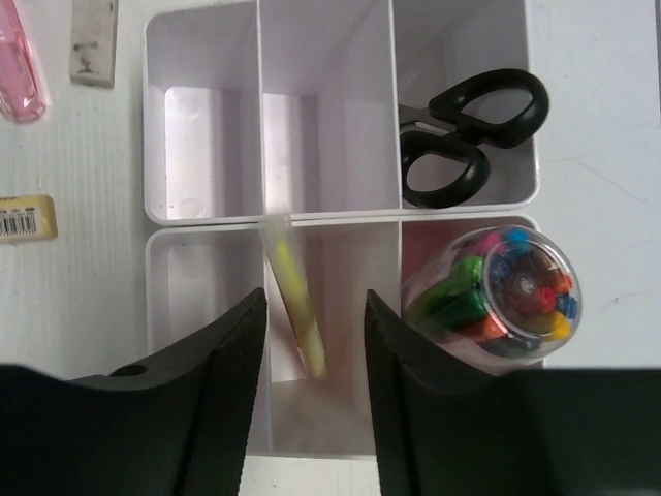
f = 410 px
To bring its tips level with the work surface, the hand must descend 11 centimetres.
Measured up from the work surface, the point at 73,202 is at 0 centimetres.
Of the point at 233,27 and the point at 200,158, the point at 233,27 is higher.
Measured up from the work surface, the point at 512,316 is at 16 centimetres.
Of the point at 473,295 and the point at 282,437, the point at 282,437 is lower.
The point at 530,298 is 15 centimetres above the work surface.
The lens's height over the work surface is 26 centimetres.
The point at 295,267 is 9 centimetres above the work surface.
